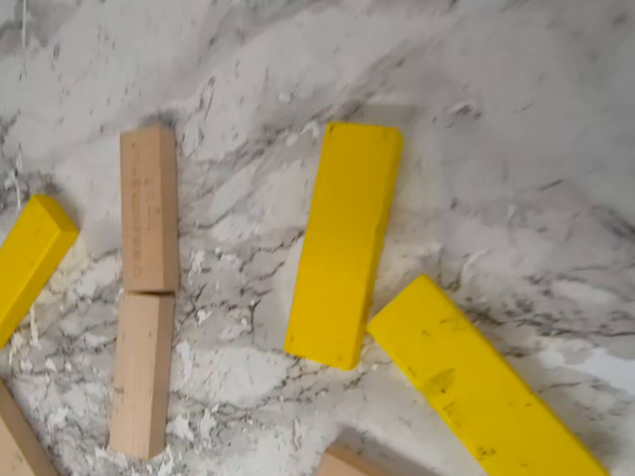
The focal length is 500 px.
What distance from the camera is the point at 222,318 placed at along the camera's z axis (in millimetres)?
239

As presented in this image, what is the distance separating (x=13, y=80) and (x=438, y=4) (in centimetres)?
24.0

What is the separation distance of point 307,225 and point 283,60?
0.249ft

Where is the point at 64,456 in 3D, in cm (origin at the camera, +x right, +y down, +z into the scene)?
(-14.4, 11.6, 25.9)

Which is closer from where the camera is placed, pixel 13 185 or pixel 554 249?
pixel 554 249

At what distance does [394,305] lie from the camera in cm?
20.2

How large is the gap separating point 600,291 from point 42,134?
0.928 feet

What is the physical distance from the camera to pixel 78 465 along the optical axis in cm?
25.6

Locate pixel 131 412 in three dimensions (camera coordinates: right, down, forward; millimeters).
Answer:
(-93, 81, 232)

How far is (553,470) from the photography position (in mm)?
183

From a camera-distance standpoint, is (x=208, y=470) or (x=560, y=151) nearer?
(x=560, y=151)

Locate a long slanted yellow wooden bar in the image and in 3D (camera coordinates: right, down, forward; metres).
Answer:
(490, 404), at (0.060, 0.057, 0.190)

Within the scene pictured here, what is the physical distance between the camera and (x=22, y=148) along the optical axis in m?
0.283

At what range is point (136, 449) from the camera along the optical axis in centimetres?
23.0

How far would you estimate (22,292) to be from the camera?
0.852 feet

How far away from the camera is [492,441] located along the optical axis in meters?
0.189

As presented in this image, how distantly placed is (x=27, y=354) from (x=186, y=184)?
0.142 m
